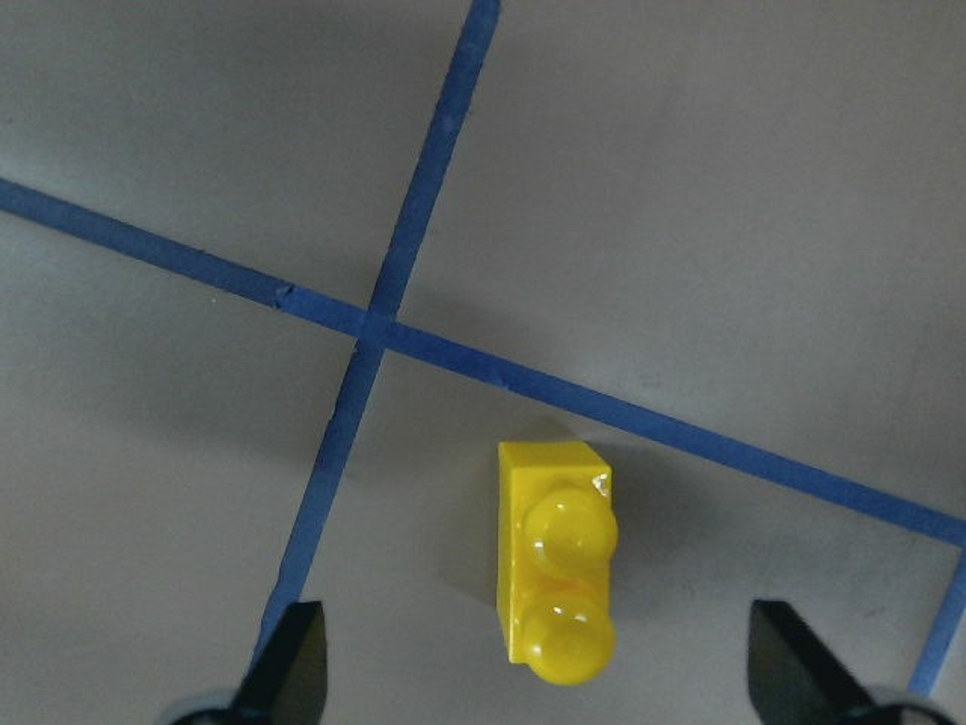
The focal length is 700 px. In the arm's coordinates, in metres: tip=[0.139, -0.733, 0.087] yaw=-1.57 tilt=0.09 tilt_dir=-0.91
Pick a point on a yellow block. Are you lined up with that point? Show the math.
Yellow block: pixel (559, 524)
Spot straight below the gripper: (520, 552)
Error right in the image ≈ 0.010 m
Error up in the image ≈ 0.011 m
Image right, in the arm's axes = (cos(yaw), sin(yaw)) = (cos(-1.57), sin(-1.57)) = (0.001, -1.000)
Image up, in the arm's axes = (-sin(yaw), cos(yaw)) = (1.000, 0.001)
Move = error right × image right + error up × image up = 0.010 × (0.001, -1.000) + 0.011 × (1.000, 0.001) = (0.011, -0.010) m
Goal = tip + move = (0.139, -0.733) + (0.011, -0.010) = (0.150, -0.743) m
Length of the move = √(0.011² + (-0.010)²) = 0.015 m
Lined up (within 0.02 m)? 0.015 < 0.02, so yes
